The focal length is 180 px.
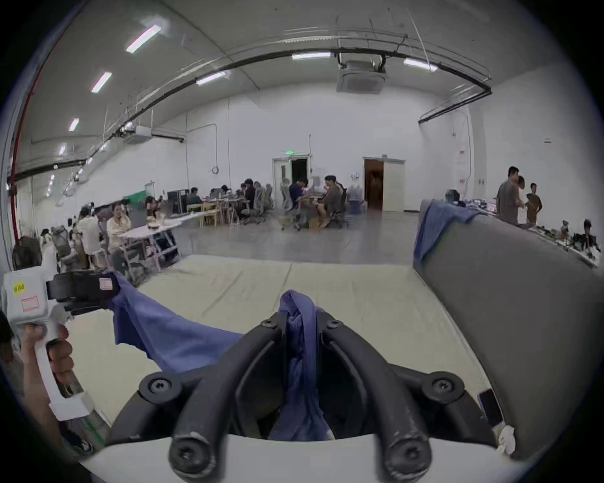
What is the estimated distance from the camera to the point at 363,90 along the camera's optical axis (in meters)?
3.073

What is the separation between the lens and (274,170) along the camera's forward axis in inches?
272.77

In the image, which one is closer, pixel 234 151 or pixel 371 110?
pixel 371 110

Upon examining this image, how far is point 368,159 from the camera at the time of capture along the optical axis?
6.251 m

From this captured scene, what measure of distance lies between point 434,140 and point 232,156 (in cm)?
850.7

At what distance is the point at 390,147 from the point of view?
5.908 m

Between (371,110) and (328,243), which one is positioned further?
(371,110)

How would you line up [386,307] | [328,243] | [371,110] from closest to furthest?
1. [386,307]
2. [328,243]
3. [371,110]

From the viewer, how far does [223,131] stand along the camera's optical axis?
6618mm

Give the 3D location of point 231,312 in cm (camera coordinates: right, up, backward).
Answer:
(-35.9, -36.2, -84.3)

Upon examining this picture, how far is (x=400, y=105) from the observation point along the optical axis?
204.96 inches

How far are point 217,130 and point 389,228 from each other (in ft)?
26.083

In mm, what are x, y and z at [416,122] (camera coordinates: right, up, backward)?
(4572, 4712, -5303)

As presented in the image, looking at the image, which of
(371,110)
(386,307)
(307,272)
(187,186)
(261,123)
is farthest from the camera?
(187,186)

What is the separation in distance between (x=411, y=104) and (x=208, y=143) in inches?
350.37

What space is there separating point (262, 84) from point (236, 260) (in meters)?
7.670

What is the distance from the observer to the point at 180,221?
6.470 ft

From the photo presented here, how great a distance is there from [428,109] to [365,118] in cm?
290.0

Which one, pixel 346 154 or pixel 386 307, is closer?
pixel 386 307

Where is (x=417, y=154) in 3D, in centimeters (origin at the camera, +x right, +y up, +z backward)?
(456.4, 340.5, -576.5)

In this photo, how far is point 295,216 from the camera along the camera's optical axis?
14.510 feet

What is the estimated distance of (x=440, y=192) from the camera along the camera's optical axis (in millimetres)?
6011

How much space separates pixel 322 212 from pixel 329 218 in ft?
0.927
